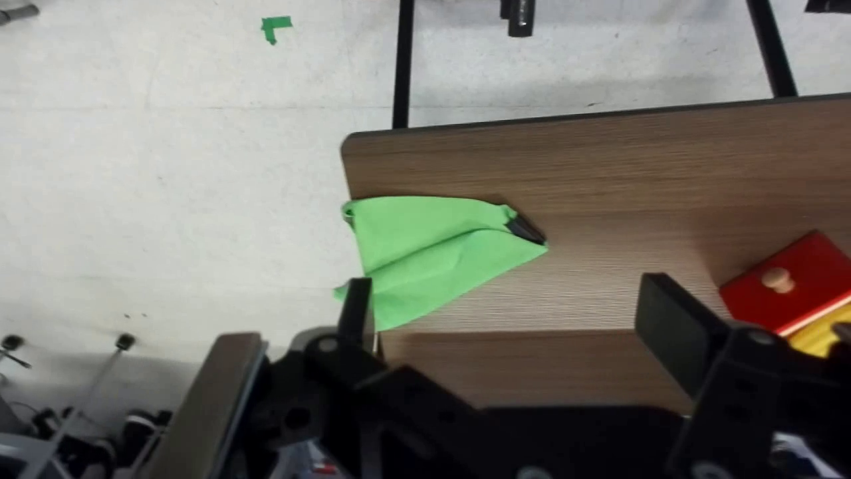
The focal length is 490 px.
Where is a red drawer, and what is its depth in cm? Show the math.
Position in the image: (814, 282)
Edges: (772, 255), (810, 319)
Size in pixels = sqrt((810 - 772)^2 + (319 - 255)^2) = 74 px
True size: about 7.5 cm
Depth = focal length * true size / size in pixels = 490 * 7.5 / 74 = 49.7 cm
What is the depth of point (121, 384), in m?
2.587
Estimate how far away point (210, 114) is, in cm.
150.6
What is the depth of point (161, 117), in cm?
153.7
